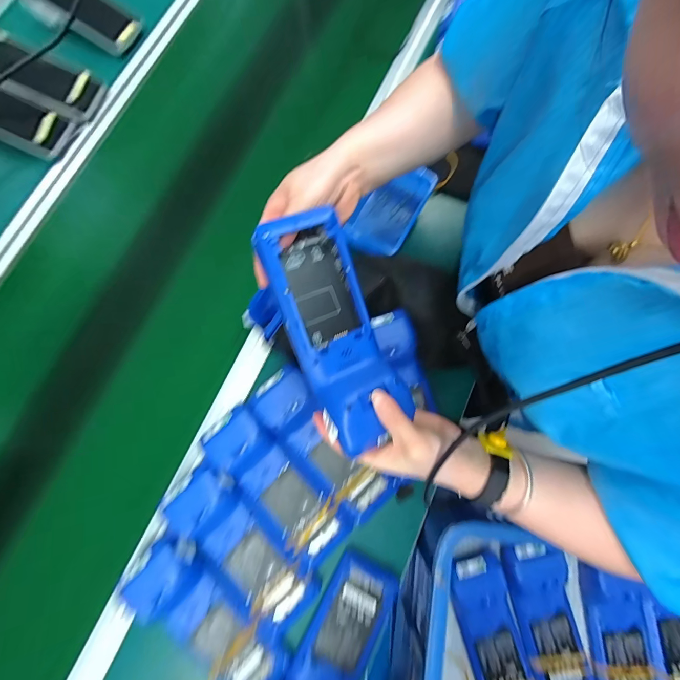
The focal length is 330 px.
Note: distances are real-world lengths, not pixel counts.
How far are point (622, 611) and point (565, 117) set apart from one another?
0.653m

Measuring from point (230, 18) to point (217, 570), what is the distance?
0.993 metres

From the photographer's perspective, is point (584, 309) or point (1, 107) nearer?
point (584, 309)

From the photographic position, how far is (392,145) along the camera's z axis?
1.099 feet

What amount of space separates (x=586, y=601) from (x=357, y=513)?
380 millimetres

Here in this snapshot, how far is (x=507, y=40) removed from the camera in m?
0.273

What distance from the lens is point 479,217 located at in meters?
0.319

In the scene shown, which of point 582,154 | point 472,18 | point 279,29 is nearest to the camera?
point 582,154

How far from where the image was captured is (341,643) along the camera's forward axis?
406 millimetres

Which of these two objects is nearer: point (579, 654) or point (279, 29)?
point (579, 654)

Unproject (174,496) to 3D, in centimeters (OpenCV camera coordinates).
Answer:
(-20.4, 19.4, 41.3)

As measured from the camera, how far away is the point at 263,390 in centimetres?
44.4

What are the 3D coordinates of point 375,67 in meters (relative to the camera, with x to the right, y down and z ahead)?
(0.064, -0.487, 0.598)

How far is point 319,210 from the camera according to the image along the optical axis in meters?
0.308

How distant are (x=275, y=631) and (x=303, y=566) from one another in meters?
0.081

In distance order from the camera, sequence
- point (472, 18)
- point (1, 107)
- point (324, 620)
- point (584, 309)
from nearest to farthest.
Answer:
point (584, 309), point (472, 18), point (324, 620), point (1, 107)

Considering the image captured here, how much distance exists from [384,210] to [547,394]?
425 mm

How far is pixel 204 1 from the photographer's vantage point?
2.118 feet

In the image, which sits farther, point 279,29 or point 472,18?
point 279,29

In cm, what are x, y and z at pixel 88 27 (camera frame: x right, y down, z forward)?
(-42.9, -53.2, 57.0)

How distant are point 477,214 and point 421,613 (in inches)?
18.53

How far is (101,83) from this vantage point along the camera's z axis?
0.566 m

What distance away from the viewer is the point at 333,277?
1.088ft
